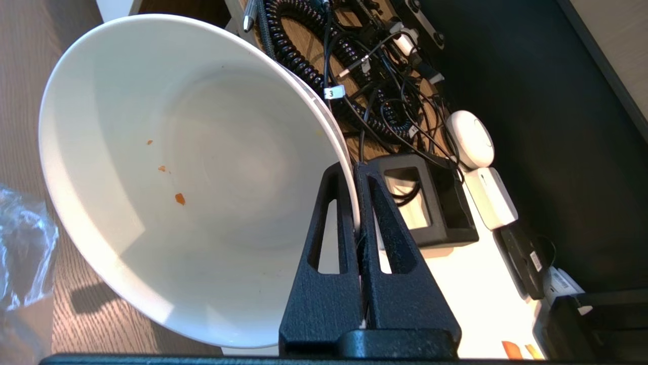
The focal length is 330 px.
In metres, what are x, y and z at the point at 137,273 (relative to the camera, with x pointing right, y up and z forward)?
(-0.086, -0.041, 0.149)

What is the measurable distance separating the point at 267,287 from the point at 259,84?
0.096 m

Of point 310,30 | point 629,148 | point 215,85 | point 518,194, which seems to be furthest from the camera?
point 518,194

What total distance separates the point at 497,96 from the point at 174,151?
1.851ft

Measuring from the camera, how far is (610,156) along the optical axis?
0.472 metres

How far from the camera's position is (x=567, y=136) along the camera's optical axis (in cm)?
50.4

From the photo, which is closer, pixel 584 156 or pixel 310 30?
pixel 310 30

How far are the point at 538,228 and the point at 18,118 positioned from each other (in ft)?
2.943

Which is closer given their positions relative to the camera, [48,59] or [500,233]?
[500,233]

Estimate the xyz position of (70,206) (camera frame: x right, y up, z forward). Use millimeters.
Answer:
(-107, -9, 135)

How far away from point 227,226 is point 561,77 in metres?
0.559

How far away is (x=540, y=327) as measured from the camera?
1.509 feet

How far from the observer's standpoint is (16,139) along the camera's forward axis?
0.528 metres

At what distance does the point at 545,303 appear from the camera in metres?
0.496

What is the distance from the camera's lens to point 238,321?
148 millimetres

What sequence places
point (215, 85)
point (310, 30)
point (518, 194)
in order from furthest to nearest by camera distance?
point (518, 194) > point (310, 30) > point (215, 85)

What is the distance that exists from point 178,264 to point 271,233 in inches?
1.87

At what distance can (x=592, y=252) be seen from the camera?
501mm

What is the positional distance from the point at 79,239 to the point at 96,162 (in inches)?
1.31

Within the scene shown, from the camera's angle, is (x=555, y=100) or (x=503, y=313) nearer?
(x=503, y=313)

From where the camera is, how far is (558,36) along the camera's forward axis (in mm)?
490

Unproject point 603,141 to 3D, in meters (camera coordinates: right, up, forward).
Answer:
(0.412, 0.063, 0.476)

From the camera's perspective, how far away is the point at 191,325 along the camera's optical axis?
143 mm
